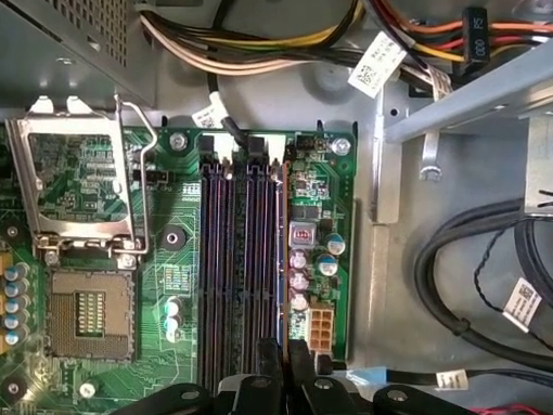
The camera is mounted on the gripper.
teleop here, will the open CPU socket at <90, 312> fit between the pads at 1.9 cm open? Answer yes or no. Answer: no
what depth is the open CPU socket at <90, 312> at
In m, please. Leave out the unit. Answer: 0.198
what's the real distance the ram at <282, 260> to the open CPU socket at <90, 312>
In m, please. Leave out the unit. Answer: 0.092
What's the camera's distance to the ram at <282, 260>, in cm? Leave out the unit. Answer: 18.8
